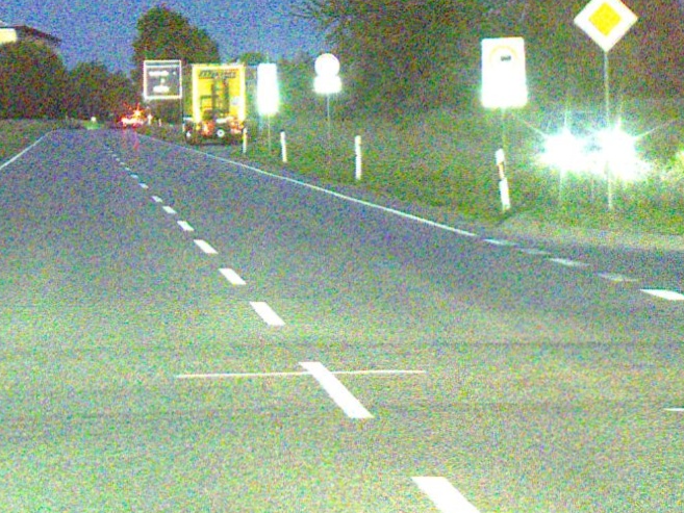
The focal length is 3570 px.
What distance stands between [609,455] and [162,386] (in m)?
4.41

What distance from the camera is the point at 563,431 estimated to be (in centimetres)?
1733

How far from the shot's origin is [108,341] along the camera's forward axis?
77.8 feet

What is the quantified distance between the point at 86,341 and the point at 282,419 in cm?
587

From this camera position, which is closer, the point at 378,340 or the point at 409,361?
the point at 409,361

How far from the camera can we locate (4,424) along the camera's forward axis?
57.7 ft

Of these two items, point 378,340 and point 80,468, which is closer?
point 80,468

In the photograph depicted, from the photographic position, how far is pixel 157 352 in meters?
22.7

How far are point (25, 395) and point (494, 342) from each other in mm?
5650

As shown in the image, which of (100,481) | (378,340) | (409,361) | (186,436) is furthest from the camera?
(378,340)

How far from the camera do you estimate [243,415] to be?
715 inches

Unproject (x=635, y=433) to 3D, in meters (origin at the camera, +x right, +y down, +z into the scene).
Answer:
(1.41, 0.85, 17.41)

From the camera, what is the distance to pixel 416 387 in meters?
20.1

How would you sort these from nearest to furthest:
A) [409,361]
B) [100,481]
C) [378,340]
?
[100,481] → [409,361] → [378,340]

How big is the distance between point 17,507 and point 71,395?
5.41 metres

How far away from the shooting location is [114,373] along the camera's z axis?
20.9 meters

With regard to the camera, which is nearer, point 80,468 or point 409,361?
point 80,468

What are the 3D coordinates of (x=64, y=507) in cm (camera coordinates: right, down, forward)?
(-108, 97, 1384)

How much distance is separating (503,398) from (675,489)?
4811 millimetres

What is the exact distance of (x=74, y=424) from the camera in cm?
1769

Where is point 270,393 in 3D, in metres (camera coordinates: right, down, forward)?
(-0.39, 0.75, 19.51)

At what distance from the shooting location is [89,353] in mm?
22676

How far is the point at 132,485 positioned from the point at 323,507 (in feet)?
3.66
